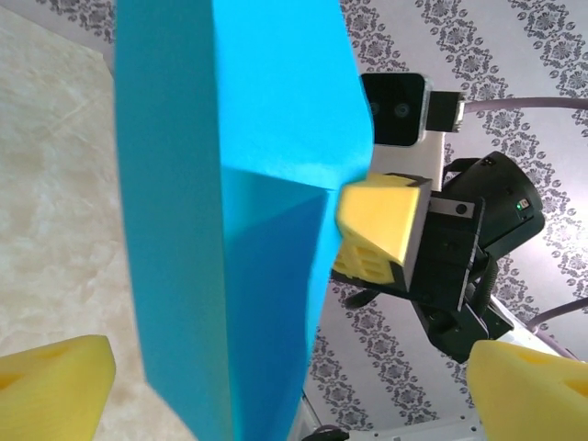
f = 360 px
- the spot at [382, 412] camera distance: 76.8 centimeters
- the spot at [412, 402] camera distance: 75.3 centimeters
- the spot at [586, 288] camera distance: 66.4 centimeters
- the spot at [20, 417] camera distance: 6.3 centimeters
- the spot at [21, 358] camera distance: 7.6 centimeters
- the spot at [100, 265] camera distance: 44.5 centimeters
